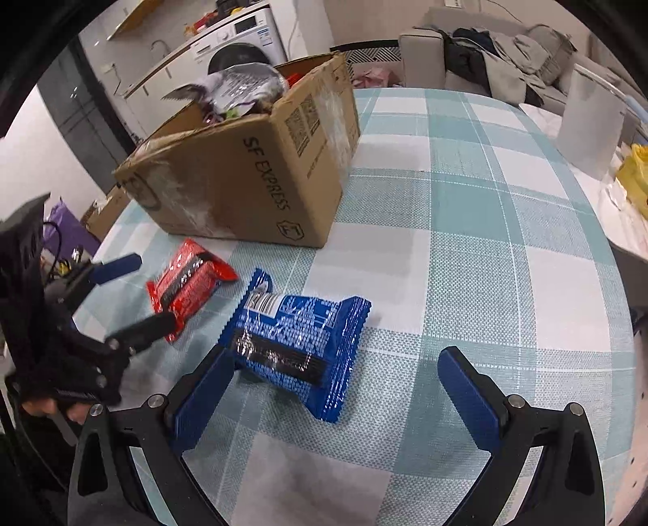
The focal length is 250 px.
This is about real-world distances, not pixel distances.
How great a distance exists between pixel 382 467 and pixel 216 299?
144 mm

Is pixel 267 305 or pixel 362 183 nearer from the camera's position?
pixel 267 305

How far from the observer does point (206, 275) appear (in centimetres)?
14.2

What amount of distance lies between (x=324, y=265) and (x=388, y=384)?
0.081 meters

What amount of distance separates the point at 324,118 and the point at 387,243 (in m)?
0.089

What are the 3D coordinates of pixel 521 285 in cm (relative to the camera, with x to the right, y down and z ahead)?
(11.3, 0.4, 12.0)

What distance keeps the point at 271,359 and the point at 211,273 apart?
0.238ft

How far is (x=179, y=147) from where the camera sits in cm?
10.5

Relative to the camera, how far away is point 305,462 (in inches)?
3.83

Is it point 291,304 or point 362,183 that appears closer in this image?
point 291,304

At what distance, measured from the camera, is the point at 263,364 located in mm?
110

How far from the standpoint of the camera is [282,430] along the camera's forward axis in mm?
108

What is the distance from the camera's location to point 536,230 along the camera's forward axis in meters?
0.137

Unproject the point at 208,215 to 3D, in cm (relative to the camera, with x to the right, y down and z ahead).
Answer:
(-9.4, -4.8, 16.3)

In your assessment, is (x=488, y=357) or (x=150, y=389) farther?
(x=150, y=389)

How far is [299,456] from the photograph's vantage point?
0.326 feet

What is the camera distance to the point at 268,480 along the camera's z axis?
0.094m
